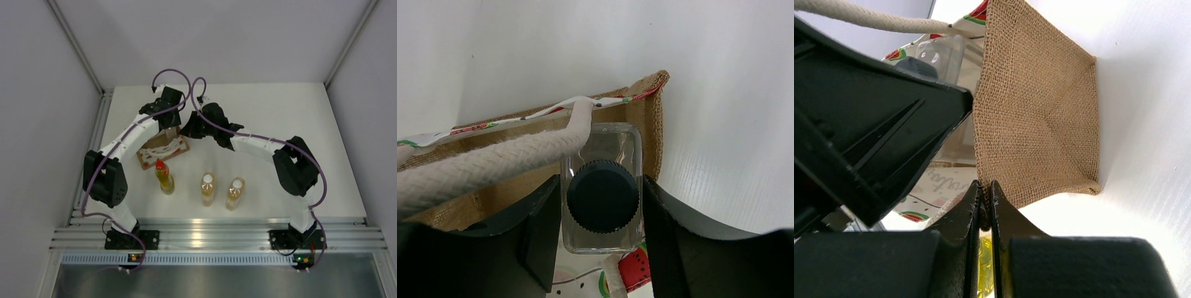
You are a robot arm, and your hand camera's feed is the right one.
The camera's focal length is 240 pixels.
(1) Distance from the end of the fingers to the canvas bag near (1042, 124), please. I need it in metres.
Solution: about 0.082 meters
